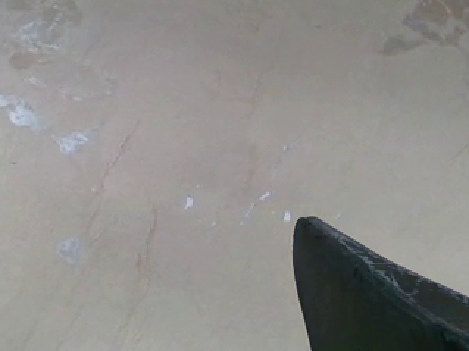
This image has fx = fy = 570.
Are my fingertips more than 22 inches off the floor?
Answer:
no
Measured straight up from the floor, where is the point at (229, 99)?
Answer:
Its height is 0.0 inches.
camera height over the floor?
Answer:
It's 14.9 inches up.
